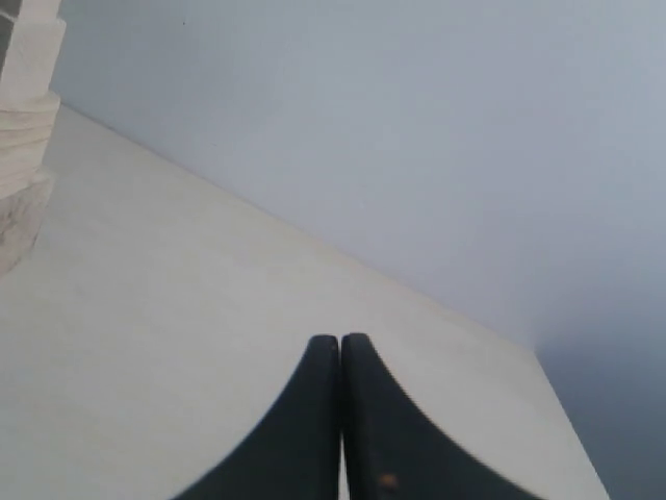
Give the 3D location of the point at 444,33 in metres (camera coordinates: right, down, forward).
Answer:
(0.127, -0.221, 0.580)

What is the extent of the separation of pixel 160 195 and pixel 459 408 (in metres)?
0.404

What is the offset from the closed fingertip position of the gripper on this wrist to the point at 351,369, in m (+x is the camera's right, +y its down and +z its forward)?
(0.002, -0.007, -0.023)

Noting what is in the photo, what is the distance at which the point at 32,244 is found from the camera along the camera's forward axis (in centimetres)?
39.9

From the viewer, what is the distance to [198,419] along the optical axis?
36.1 cm

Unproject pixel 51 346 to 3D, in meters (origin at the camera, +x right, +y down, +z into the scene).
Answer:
(-0.189, 0.078, 0.350)

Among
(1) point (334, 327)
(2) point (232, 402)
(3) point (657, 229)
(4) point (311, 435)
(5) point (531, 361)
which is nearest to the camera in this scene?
(4) point (311, 435)

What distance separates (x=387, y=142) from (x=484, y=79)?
132 mm

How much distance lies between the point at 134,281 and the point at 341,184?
30.6cm

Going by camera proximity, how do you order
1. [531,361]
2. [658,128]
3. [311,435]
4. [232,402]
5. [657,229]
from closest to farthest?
[311,435] < [232,402] < [658,128] < [657,229] < [531,361]

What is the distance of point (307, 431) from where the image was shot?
0.077m

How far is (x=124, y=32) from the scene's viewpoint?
1.971ft

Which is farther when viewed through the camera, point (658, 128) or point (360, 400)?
point (658, 128)

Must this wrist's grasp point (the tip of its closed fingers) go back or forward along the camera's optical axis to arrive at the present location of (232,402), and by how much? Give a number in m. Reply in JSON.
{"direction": "forward", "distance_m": 0.269}

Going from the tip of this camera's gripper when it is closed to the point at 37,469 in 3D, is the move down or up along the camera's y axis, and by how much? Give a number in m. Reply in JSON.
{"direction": "down", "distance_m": 0.096}

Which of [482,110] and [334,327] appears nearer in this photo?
[334,327]

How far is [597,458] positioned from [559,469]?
14.84 inches

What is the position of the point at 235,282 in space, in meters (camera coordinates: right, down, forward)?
(-0.098, 0.054, 0.524)

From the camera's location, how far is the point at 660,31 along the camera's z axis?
22.36 inches

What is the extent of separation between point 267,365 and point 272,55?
0.357 m

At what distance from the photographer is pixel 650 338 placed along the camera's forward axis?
0.742 metres

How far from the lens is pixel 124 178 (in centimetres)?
58.1

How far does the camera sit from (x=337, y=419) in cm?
9.8

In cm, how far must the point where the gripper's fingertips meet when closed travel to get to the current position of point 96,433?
25.8

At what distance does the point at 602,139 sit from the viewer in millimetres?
622

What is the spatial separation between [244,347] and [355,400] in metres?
0.377

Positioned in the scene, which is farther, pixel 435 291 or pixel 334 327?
pixel 435 291
